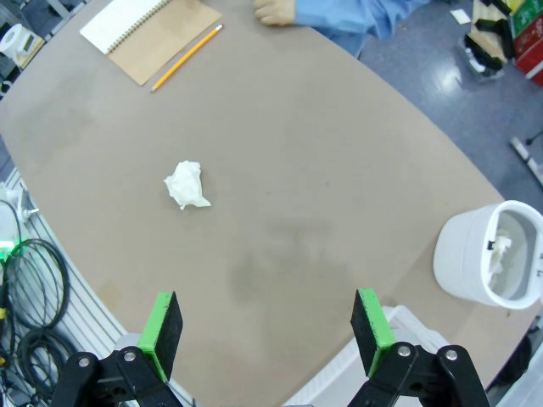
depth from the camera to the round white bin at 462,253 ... 336 millimeters
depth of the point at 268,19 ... 472 millimeters
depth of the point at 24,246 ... 606 millimeters
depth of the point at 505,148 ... 1328 millimeters
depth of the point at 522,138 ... 1330 millimeters
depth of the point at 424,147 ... 454 millimeters
